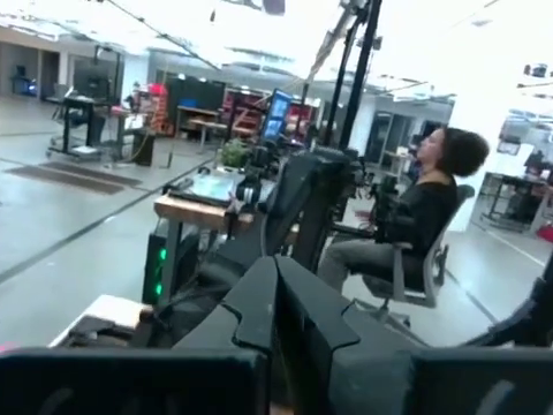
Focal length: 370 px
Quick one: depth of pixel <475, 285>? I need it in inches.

Around 146.1in

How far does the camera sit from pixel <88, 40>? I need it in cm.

Around 522.8cm

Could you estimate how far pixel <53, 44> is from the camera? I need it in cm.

Around 525.8cm

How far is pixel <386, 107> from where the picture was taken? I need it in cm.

Around 509.6cm

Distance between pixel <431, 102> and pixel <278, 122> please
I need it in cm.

Around 287.5cm

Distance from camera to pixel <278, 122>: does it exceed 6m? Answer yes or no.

No

